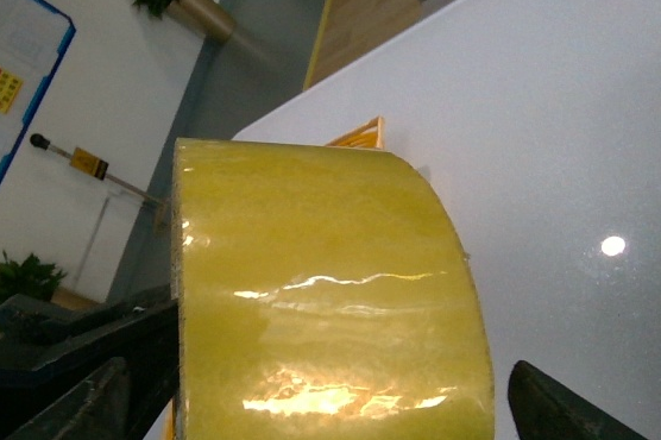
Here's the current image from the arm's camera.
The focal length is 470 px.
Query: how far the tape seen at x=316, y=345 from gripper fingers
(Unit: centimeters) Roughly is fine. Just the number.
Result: 2
